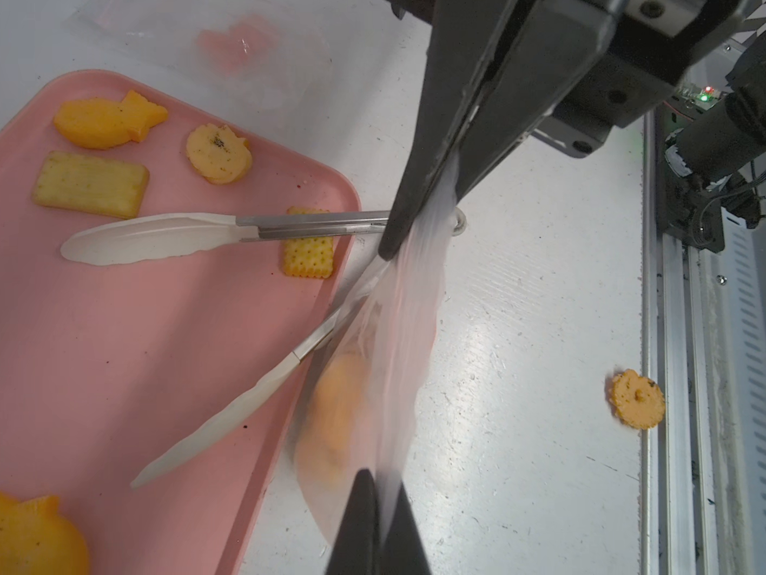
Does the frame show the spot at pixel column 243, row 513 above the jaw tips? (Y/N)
N
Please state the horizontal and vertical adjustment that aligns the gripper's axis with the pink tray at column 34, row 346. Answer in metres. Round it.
0.18m to the left, 0.03m down
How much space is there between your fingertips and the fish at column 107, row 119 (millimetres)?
266mm
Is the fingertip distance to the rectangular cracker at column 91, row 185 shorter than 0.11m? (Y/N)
N
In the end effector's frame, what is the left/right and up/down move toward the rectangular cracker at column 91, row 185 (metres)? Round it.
0.17m to the left, 0.03m up
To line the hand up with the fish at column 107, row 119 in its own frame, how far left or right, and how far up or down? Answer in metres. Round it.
0.17m to the left, 0.06m up
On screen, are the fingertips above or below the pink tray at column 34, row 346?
below
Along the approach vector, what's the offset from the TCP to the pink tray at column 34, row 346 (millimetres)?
98mm
